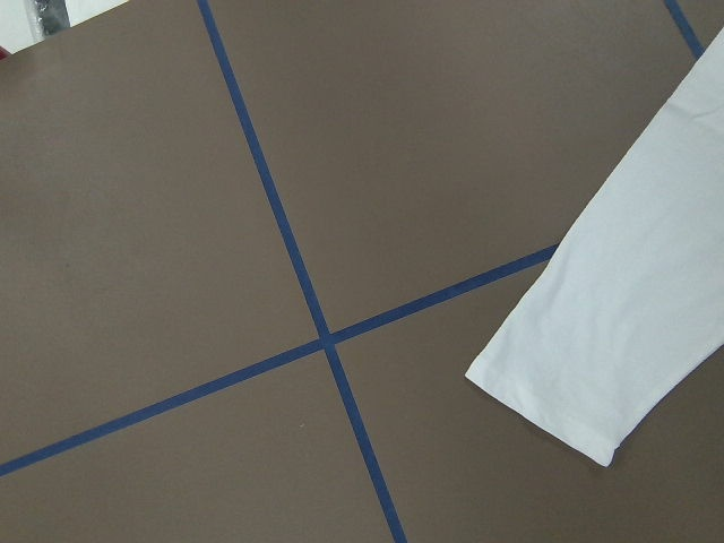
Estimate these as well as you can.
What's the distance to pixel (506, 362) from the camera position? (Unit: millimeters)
443 millimeters from the camera.
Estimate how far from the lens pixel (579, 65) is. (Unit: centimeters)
I'd say 47.3 centimeters.
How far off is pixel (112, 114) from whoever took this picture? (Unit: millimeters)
I'd estimate 522 millimeters.
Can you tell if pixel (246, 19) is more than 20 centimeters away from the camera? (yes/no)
yes
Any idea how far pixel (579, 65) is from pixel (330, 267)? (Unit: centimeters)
It comes to 28.9 centimeters.
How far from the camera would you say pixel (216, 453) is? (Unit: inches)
18.2 inches from the camera.
